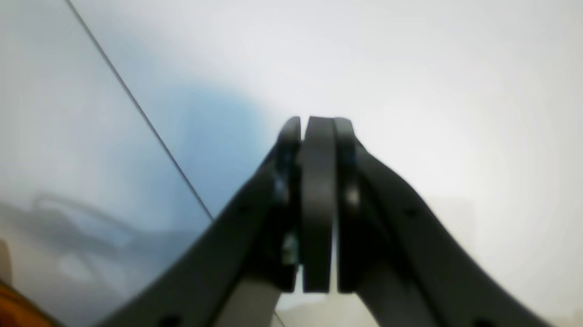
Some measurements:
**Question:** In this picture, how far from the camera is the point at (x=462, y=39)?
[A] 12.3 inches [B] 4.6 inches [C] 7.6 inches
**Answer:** [C]

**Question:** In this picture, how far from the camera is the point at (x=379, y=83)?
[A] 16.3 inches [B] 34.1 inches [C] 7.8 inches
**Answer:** [C]

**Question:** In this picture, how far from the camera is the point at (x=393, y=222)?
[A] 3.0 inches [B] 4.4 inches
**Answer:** [A]

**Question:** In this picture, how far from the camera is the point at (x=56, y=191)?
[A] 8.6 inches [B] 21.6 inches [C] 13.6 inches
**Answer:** [A]

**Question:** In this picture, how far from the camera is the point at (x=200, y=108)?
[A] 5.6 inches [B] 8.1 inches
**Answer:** [B]

